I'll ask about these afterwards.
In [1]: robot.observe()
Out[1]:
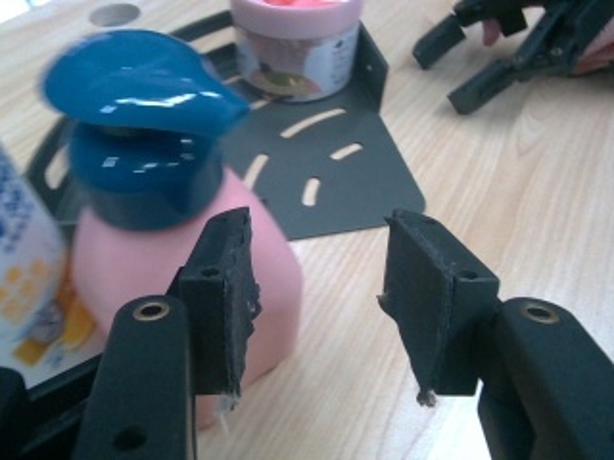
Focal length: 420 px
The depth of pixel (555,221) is 26 cm.
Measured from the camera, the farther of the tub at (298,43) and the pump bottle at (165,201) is the tub.
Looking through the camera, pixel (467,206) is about 26 cm away.
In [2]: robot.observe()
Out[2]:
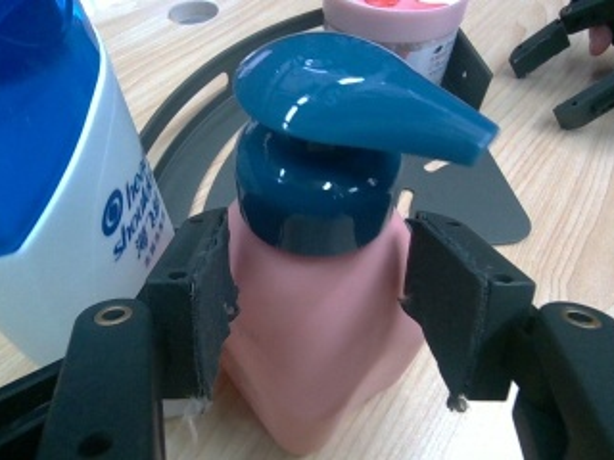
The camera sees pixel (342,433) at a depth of 17 cm.
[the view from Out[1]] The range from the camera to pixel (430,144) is 30 cm.
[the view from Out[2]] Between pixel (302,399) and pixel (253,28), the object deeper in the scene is pixel (253,28).
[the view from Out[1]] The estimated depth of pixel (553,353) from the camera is 6 cm.
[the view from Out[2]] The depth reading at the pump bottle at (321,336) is 10 cm.
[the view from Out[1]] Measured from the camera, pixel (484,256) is 24 cm away.
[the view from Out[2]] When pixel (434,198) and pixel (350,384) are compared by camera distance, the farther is pixel (434,198).
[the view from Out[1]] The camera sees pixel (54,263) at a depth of 14 cm.
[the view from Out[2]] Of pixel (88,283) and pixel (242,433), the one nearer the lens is pixel (88,283).
